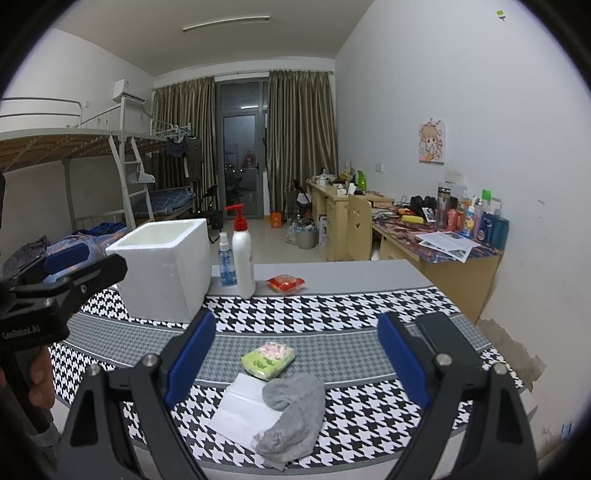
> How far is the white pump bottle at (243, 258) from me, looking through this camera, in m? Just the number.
0.448
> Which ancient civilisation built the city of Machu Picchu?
The Inca civilisation built Machu Picchu.
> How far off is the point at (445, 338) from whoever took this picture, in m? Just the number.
0.319
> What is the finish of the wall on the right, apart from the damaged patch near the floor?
Plain and pale, without a pattern
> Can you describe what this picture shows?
A gripper reaches over a patterned table holding a white box, bottles, packets and a grey fabric item, in a room with bunk beds, desks and curtains.
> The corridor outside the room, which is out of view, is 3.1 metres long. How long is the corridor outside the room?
3.1 metres
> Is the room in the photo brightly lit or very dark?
Brightly lit
